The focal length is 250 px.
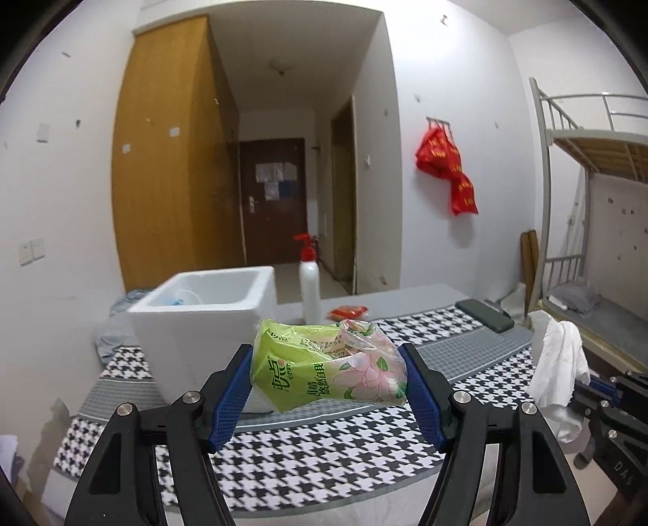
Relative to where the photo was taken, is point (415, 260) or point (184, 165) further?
point (415, 260)

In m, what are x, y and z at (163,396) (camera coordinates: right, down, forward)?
(-0.242, 0.171, 0.283)

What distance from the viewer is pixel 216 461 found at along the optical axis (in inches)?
8.57

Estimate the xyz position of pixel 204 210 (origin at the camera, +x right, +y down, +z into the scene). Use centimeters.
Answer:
(-87.0, -51.2, 158.3)

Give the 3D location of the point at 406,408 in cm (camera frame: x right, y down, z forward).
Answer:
(11.2, 17.6, 30.3)

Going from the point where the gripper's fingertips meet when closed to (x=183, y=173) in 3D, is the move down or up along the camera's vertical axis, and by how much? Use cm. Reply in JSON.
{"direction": "up", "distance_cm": 67.2}

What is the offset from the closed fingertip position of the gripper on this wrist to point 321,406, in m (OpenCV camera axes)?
(-0.006, 0.140, 0.187)

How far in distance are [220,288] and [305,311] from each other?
0.182 meters

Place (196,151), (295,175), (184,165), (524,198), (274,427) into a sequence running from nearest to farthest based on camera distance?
(274,427)
(184,165)
(196,151)
(524,198)
(295,175)

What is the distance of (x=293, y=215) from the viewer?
3.898 m

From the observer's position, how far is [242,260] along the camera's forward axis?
353.6 centimetres

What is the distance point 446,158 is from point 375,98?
771mm

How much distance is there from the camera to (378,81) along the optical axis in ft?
4.506

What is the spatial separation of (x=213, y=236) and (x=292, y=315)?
5.184ft

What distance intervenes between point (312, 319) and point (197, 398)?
1.437 feet

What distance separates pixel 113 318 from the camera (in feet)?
3.394

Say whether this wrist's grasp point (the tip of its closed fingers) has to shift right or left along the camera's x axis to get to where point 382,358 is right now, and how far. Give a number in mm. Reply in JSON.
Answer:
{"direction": "right", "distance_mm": 25}

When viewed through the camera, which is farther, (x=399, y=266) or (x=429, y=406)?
(x=399, y=266)

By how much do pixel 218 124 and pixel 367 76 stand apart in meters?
1.422

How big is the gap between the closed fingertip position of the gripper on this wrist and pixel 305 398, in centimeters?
3.5

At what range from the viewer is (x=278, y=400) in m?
0.105

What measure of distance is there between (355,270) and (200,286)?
2.084 meters

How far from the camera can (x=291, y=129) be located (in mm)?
3447

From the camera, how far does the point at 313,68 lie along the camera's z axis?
6.502 feet

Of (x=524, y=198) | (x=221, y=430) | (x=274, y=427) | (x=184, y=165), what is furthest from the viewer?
(x=524, y=198)

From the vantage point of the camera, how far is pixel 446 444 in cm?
5.9

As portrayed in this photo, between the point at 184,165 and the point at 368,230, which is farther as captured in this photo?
the point at 368,230
